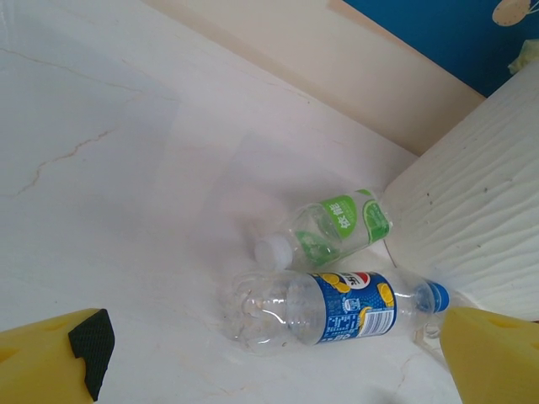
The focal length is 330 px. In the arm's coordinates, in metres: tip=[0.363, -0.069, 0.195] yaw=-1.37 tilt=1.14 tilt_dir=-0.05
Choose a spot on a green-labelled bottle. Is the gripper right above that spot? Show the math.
Green-labelled bottle: at (341, 220)
Going straight down, the gripper lands at: (151, 389)
Gap right in the picture ≈ 0.132 m
Gap up in the picture ≈ 0.137 m
Picture right, in the arm's axes = (cos(yaw), sin(yaw)) = (cos(-1.37), sin(-1.37)) = (0.199, -0.980)
Picture up, in the arm's axes = (-sin(yaw), cos(yaw)) = (0.980, 0.199)
Move = gap right * picture right + gap up * picture up = 0.132 * (0.199, -0.980) + 0.137 * (0.980, 0.199) = (0.161, -0.102) m
Target = tip + move = (0.363, -0.069) + (0.161, -0.102) = (0.524, -0.171) m
Distance to move = sqrt(0.161^2 + (-0.102)^2) = 0.191 m
Lined up (within 0.02 m)? 0.191 >= 0.02, so no
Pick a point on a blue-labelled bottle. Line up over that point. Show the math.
Blue-labelled bottle: at (337, 307)
Going straight down, the gripper lands at: (151, 389)
Gap right in the picture ≈ 0.115 m
Gap up in the picture ≈ 0.055 m
Picture right, in the arm's axes = (cos(yaw), sin(yaw)) = (cos(-1.37), sin(-1.37)) = (0.199, -0.980)
Picture up, in the arm's axes = (-sin(yaw), cos(yaw)) = (0.980, 0.199)
Move = gap right * picture right + gap up * picture up = 0.115 * (0.199, -0.980) + 0.055 * (0.980, 0.199) = (0.077, -0.102) m
Target = tip + move = (0.363, -0.069) + (0.077, -0.102) = (0.440, -0.171) m
Distance to move = sqrt(0.077^2 + (-0.102)^2) = 0.128 m
Lined up to begin with (within 0.02 m)? 0.128 >= 0.02, so no
